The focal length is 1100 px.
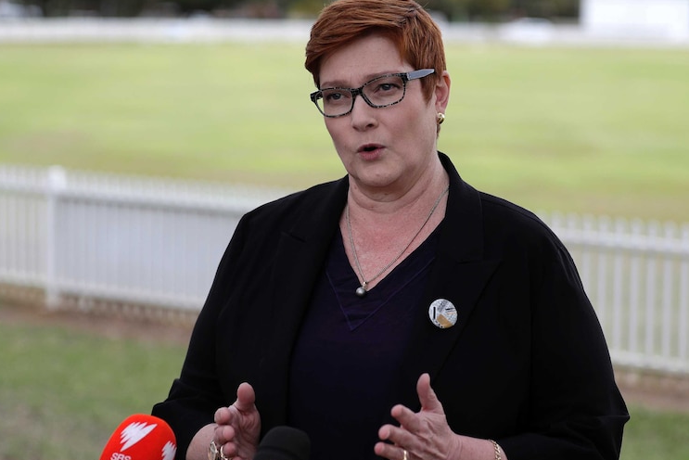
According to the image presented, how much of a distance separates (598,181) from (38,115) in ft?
53.0

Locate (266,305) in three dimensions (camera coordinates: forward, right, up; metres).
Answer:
(2.56, -0.18, -0.18)

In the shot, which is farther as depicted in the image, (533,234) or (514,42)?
(514,42)

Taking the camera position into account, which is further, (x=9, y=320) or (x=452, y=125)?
(x=452, y=125)

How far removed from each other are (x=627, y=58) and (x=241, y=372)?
52245mm

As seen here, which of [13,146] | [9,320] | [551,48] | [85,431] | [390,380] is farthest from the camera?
[551,48]

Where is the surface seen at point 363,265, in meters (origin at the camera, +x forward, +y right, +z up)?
(2.54, 0.04, -0.08)

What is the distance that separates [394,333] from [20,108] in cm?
2985

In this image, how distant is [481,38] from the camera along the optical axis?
72269mm

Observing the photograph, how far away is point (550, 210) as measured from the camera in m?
16.6

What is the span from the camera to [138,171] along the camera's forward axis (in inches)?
813

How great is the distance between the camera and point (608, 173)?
20.4m

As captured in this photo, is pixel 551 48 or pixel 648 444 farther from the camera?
pixel 551 48

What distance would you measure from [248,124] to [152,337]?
18.4 m

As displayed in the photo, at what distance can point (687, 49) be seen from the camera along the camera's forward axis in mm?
61643

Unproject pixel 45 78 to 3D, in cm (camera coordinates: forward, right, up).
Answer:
(3864, -1049, 533)

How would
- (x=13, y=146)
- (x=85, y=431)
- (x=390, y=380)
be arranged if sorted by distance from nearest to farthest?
(x=390, y=380) < (x=85, y=431) < (x=13, y=146)

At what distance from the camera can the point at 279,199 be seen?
2.79m

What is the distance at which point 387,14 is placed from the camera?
2374mm

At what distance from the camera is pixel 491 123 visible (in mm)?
28176

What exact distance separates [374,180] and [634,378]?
705 centimetres

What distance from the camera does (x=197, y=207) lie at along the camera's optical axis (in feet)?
34.1

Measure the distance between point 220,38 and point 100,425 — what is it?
196 ft
